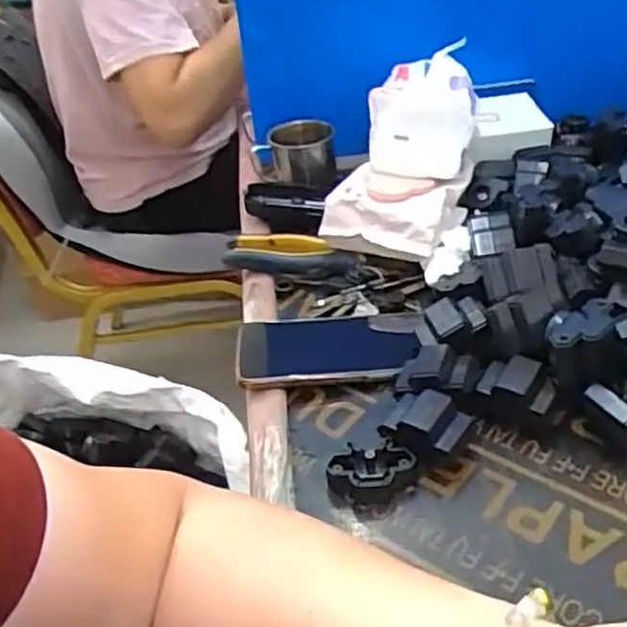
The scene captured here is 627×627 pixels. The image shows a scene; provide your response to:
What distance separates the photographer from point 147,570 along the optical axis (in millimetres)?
364

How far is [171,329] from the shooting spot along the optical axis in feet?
4.308

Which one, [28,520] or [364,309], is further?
[364,309]

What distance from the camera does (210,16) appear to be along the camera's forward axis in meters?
1.119

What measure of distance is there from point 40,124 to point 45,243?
20.2 cm

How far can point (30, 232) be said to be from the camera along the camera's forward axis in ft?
4.077

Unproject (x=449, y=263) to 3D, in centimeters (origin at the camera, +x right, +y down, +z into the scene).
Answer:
(12.8, -4.7, 65.3)

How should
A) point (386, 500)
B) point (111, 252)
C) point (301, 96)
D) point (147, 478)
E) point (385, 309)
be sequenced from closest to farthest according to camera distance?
1. point (147, 478)
2. point (386, 500)
3. point (385, 309)
4. point (301, 96)
5. point (111, 252)

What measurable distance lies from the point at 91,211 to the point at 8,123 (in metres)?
0.200

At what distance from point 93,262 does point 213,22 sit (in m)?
0.461

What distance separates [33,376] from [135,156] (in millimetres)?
586

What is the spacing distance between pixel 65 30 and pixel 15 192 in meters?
0.321

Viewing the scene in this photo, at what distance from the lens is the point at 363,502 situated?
0.459 m

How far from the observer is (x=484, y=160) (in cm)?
77.2

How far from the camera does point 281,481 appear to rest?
0.485 meters

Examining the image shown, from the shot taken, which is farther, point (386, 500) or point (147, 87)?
point (147, 87)

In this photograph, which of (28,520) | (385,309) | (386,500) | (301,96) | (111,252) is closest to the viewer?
(28,520)

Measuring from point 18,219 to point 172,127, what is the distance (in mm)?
415

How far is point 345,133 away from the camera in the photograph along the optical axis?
47.22 inches

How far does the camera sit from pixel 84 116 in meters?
1.133

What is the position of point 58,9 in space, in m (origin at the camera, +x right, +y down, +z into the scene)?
(-0.367, -0.439, 1.031)

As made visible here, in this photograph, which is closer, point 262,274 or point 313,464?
point 313,464

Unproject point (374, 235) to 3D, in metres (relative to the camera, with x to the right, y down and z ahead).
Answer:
(0.056, -0.071, 0.641)
